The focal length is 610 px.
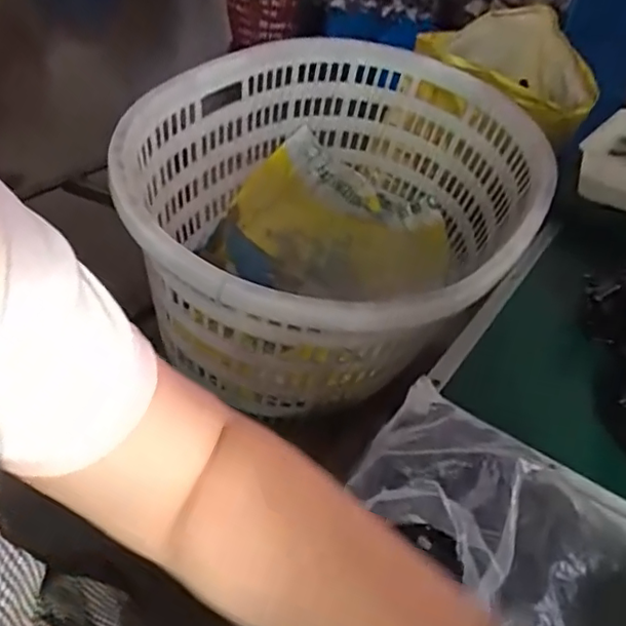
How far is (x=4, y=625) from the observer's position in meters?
0.240

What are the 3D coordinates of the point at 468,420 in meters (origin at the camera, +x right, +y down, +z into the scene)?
(0.117, 0.080, 0.461)

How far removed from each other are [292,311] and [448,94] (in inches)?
25.78

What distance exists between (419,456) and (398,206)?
0.808m

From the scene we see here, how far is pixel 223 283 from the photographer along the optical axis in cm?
56.0

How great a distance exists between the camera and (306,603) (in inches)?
11.64

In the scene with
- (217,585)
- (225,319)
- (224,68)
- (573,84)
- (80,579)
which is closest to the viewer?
(217,585)

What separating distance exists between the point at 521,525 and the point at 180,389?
0.242 m

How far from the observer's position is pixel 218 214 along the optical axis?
100.6 cm

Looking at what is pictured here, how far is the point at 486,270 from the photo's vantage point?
2.054 feet

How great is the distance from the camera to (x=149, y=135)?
775 mm

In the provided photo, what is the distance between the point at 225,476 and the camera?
1.034 ft

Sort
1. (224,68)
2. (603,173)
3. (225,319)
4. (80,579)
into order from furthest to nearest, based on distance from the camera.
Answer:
(224,68) > (603,173) > (225,319) > (80,579)

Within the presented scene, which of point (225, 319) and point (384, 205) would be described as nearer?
point (225, 319)

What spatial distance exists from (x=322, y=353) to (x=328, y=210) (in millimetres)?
558

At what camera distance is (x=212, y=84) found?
0.859 m

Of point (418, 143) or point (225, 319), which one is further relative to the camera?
point (418, 143)

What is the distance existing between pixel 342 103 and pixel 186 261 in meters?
0.614

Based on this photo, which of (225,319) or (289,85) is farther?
(289,85)

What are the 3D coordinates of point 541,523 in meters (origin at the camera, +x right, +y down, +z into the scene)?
(0.150, 0.138, 0.405)

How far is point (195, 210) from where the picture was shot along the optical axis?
958 millimetres

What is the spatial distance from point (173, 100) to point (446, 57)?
48.5 cm

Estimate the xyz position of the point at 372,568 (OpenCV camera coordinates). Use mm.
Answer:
(28, 121, 294)
